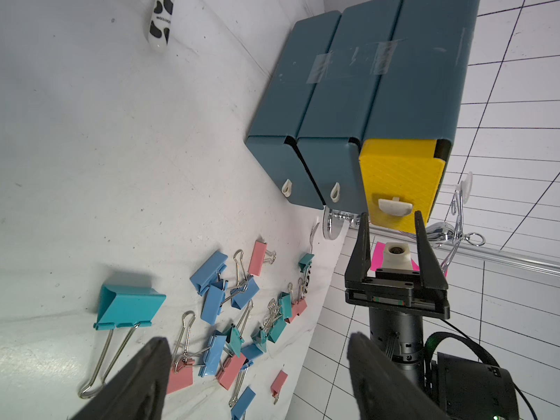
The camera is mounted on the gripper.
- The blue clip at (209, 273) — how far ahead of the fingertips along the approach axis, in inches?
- 6.5 inches
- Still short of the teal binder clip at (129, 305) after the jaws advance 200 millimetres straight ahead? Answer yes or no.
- no
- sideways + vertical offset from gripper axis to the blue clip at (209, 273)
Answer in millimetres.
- left by 52 millimetres, down by 108 millimetres
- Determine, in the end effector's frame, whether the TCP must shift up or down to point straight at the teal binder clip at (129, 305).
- down
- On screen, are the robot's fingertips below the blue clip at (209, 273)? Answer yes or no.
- yes
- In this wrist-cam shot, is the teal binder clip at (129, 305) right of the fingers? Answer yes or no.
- no
